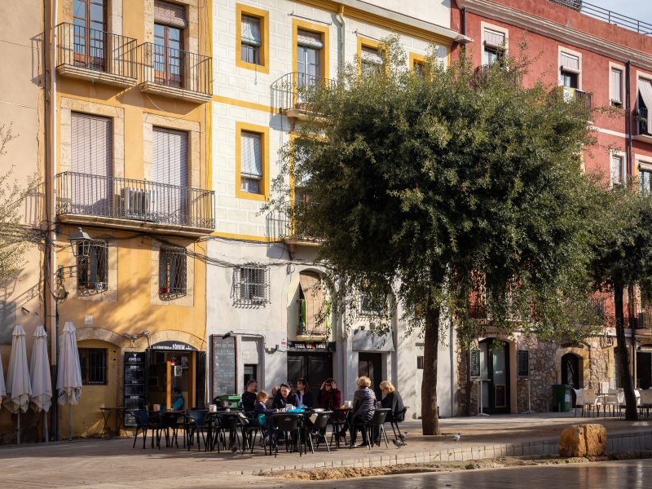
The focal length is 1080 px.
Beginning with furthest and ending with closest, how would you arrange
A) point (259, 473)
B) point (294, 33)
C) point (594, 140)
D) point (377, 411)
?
point (294, 33) > point (594, 140) > point (377, 411) > point (259, 473)

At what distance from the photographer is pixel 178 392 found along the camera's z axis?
96.2ft

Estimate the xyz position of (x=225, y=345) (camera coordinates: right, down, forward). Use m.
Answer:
(-2.82, 2.84, 30.24)

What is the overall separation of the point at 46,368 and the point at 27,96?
6.70 m

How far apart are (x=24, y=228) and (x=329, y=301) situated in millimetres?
9689

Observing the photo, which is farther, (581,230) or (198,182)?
(198,182)

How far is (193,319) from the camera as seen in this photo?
29.6 meters

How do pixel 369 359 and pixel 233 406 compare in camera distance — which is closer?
pixel 233 406

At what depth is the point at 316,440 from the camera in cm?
2247

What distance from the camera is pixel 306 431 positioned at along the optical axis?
21.2m

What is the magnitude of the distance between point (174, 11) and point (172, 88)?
2.57 m

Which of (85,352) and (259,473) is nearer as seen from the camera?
(259,473)

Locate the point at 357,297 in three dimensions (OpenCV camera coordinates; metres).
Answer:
(0.95, 1.59, 32.63)

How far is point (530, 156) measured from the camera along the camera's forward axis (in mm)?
23198

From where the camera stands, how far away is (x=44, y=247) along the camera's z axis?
2670 cm

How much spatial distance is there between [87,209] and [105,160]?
1589mm

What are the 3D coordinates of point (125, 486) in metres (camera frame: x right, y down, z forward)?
(-2.88, 3.47, 15.47)

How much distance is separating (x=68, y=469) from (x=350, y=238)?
8141 mm

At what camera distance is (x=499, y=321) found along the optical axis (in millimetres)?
24009

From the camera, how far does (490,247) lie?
22.9m

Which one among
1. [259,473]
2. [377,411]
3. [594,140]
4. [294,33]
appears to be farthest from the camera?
[294,33]

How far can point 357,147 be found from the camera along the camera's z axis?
74.7 ft

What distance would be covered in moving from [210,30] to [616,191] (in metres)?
12.2
